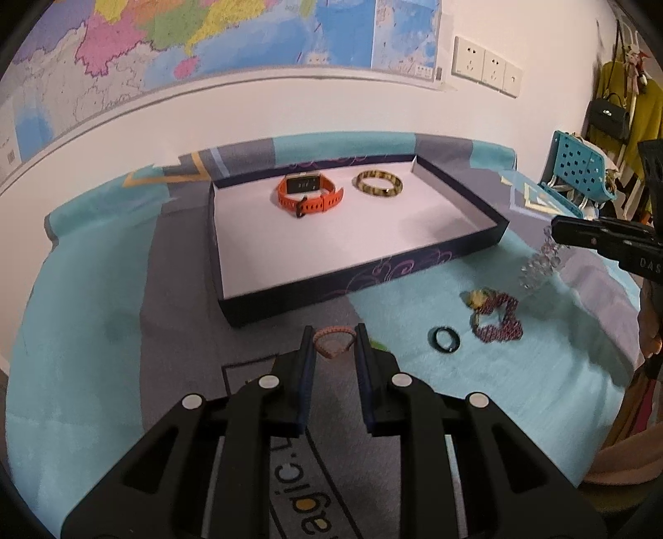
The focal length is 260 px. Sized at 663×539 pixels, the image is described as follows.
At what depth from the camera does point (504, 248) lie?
25.1cm

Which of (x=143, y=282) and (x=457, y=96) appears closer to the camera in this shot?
(x=143, y=282)

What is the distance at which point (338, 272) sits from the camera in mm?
171

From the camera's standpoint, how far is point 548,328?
0.17 m

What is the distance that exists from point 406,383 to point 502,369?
132 mm

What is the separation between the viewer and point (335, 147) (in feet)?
1.21

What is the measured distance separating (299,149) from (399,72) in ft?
0.73

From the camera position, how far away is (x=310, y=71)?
0.948 ft

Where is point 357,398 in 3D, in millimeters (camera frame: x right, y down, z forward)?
(15, 79, 139)

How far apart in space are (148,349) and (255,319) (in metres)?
0.09

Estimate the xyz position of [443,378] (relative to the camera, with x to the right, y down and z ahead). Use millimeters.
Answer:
(73, 74, 147)

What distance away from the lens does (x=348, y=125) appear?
1.210 feet

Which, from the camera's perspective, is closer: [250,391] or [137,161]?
[250,391]

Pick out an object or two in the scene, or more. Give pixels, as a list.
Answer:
- yellow-and-black banded bangle (379, 183)
- orange watch (308, 192)
- cloth (103, 373)

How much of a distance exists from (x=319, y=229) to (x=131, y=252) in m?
0.21

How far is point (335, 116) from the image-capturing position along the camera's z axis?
1.157ft

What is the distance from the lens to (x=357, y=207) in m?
0.28

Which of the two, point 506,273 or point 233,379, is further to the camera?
point 506,273
